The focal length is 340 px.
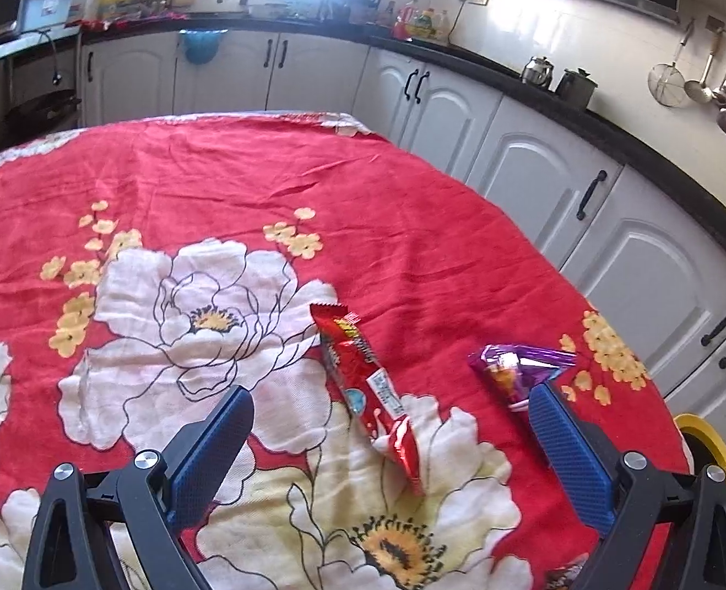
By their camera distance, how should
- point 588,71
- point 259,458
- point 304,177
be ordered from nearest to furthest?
1. point 259,458
2. point 304,177
3. point 588,71

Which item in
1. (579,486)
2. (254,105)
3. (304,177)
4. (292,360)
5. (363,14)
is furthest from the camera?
(363,14)

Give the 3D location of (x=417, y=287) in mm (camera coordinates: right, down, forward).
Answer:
(38, -5, 236)

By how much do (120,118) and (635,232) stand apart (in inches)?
66.77

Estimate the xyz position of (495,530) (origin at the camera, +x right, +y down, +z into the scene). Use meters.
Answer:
(0.060, 0.111, 0.122)

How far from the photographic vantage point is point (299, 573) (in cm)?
9.6

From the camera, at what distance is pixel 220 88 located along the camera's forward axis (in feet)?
3.592

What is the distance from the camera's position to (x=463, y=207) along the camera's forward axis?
0.337m

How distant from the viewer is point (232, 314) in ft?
0.588

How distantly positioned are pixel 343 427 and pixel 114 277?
0.161 m

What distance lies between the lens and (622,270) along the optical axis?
547 mm

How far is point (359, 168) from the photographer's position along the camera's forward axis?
14.02 inches

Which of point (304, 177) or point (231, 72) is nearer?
point (304, 177)

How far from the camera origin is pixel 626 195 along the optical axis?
1.669 feet

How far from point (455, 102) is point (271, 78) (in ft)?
2.558

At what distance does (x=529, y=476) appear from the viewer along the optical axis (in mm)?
149

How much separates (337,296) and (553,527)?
0.616 ft

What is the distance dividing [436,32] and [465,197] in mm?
1708

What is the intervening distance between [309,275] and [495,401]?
14.0 centimetres

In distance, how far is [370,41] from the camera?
1.179 metres

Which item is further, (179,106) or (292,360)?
(179,106)

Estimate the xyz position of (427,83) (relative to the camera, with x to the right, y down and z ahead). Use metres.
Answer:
(0.207, -0.720, 0.977)

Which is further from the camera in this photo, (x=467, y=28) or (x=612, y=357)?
(x=467, y=28)
